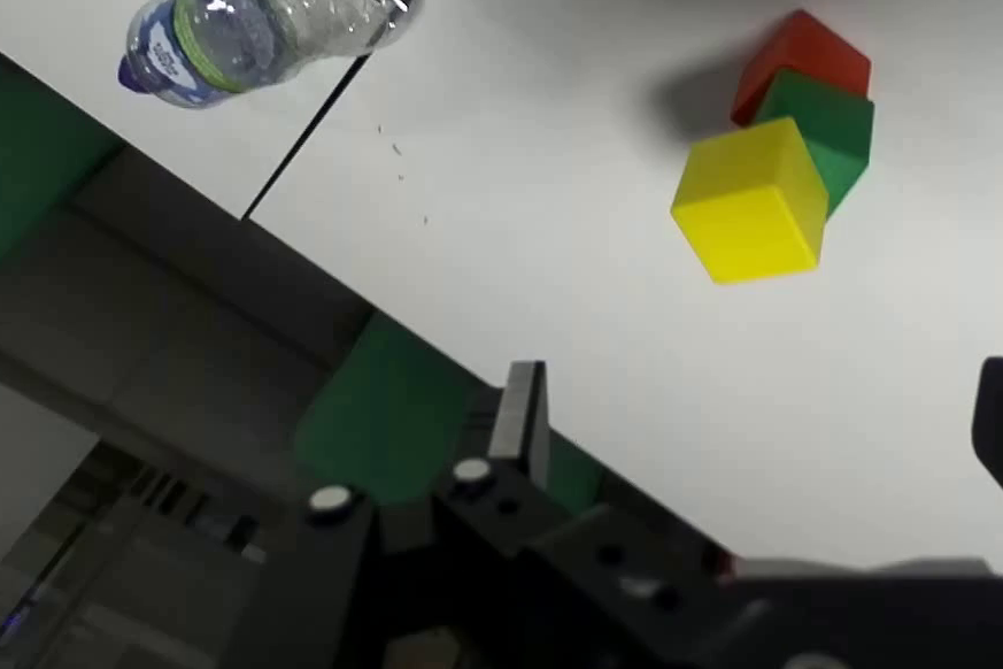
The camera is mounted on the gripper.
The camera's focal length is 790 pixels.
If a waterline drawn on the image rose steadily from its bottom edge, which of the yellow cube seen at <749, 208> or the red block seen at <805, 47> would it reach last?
the red block
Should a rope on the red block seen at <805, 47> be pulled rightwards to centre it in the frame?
no
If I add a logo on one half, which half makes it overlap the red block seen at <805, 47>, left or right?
right
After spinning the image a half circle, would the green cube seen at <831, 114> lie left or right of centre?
left
